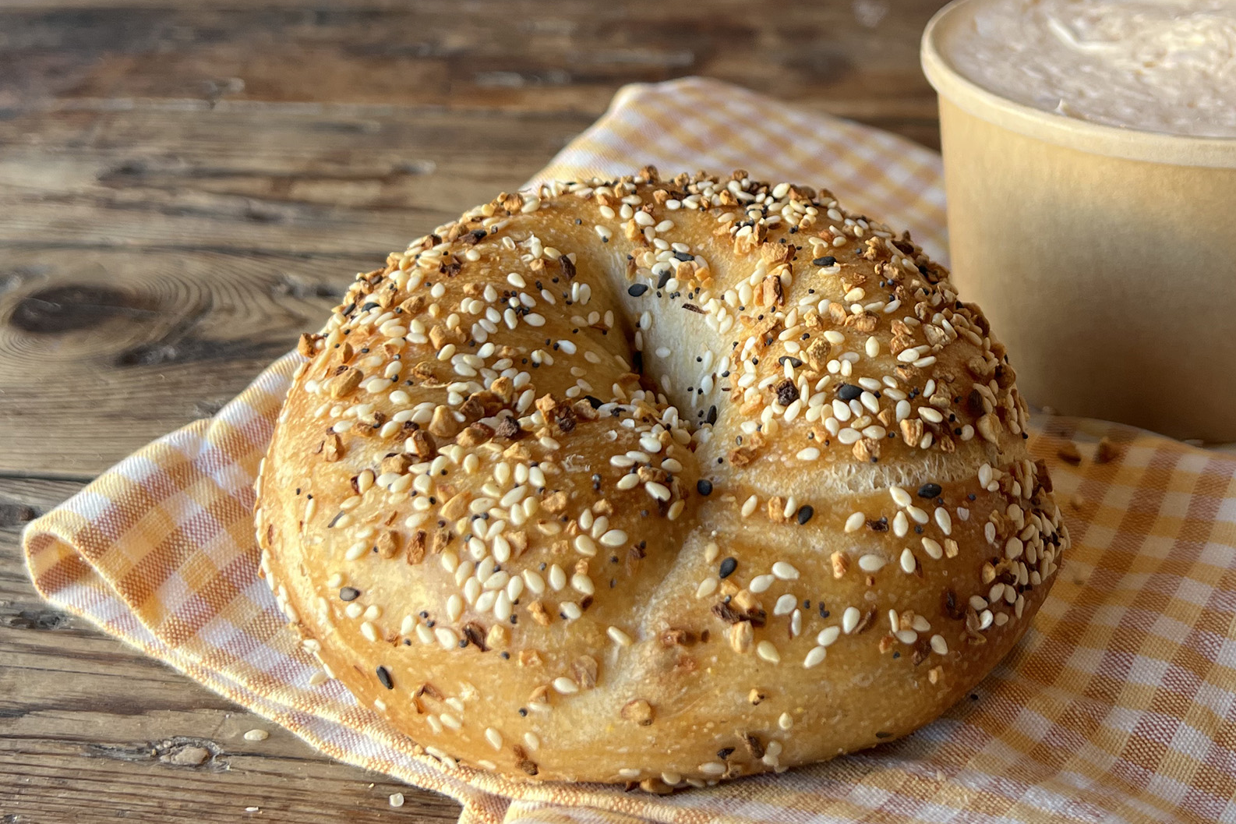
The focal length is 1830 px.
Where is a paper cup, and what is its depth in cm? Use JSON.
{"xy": [1180, 244], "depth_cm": 32.9}
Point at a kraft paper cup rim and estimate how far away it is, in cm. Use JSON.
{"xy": [1202, 145], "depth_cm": 31.3}
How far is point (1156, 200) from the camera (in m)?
0.325
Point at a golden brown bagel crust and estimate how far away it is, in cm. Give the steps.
Pixel: (653, 483)
Edges: (263, 489), (1043, 483)
Size in the image = √((1043 − 263)² + (489 − 483)²) = 780 px
Actual size ≈ 11.6 cm
Depth = focal length × actual size / size in the image = 1830 × 11.6 / 780 = 27.2 cm
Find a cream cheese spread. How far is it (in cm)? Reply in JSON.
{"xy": [1191, 57], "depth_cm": 33.7}
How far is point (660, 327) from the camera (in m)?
0.310
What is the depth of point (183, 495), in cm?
31.5
